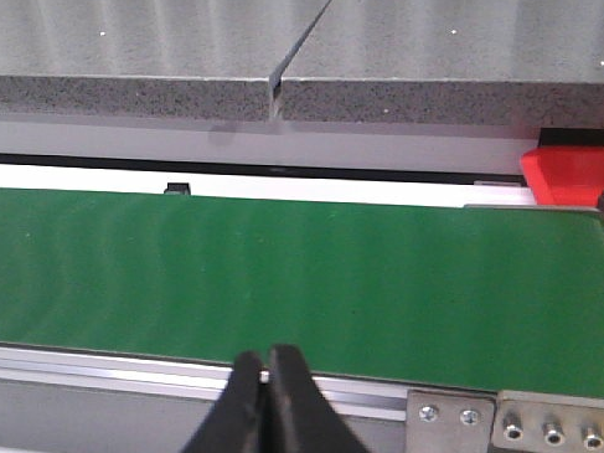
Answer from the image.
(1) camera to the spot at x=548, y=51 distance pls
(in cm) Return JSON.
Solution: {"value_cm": 55.6}
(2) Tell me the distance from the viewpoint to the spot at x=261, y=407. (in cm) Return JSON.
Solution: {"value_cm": 9.2}
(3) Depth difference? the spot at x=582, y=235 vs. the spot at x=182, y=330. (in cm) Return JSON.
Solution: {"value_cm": 6.4}
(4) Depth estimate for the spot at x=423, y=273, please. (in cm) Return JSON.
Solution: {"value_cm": 31.6}
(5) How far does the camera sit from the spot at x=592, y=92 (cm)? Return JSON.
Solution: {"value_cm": 48.7}
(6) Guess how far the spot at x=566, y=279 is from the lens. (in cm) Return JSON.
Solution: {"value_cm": 31.1}
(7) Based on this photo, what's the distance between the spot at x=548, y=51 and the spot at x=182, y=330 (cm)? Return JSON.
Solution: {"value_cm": 43.5}
